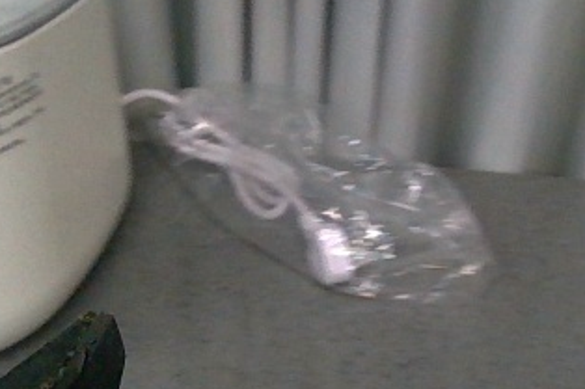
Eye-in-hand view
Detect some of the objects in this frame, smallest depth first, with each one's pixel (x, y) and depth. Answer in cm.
clear plastic bag: [345, 213], 44.1 cm
white power cord: [267, 187], 49.2 cm

